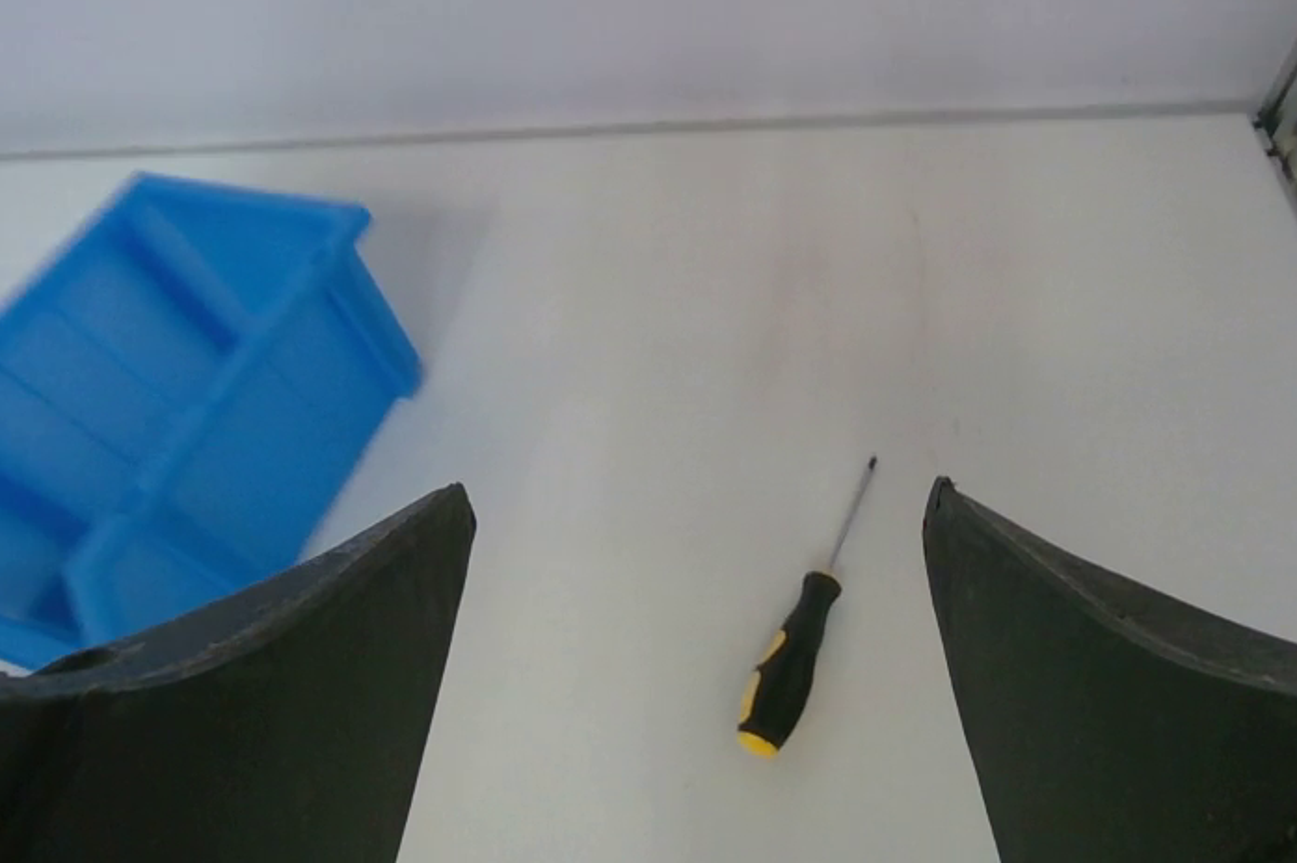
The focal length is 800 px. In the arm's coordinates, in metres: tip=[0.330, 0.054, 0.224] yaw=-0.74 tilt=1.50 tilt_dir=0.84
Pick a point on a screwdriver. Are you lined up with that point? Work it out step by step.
Screwdriver: at (780, 677)
Spot straight below the gripper: (758, 743)
Offset right in the picture ≈ 0.010 m
Offset up in the picture ≈ 0.024 m
Picture right, in the arm's axes = (cos(yaw), sin(yaw)) = (cos(-0.74), sin(-0.74)) = (0.738, -0.674)
Picture up, in the arm's axes = (-sin(yaw), cos(yaw)) = (0.674, 0.738)
Move = offset right × picture right + offset up × picture up = 0.010 × (0.738, -0.674) + 0.024 × (0.674, 0.738) = (0.024, 0.011) m
New position = tip + move = (0.330, 0.054) + (0.024, 0.011) = (0.354, 0.065) m
Distance to move = √(0.024² + 0.011²) = 0.026 m
Lined up (within 0.02 m)? 0.026 ≥ 0.02, so no
